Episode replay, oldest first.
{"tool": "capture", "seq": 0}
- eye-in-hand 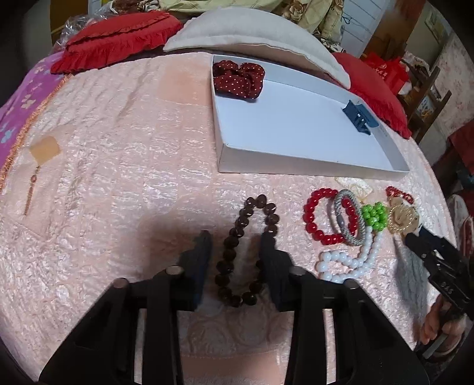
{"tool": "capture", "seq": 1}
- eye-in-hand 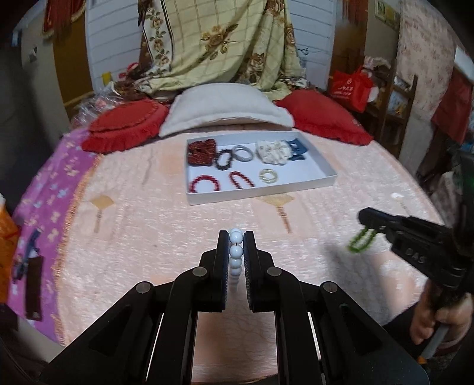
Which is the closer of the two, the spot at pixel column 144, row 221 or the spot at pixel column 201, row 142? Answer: the spot at pixel column 144, row 221
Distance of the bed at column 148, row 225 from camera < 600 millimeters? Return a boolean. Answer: true
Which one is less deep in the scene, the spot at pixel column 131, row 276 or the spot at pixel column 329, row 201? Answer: the spot at pixel column 131, row 276
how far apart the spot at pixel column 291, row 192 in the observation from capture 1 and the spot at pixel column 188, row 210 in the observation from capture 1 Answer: 215 millimeters
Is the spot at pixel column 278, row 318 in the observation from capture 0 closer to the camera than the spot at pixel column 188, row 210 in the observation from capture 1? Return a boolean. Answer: true
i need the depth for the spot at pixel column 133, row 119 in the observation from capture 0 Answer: 165 millimeters
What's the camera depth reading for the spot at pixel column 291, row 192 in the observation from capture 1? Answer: 375 millimeters
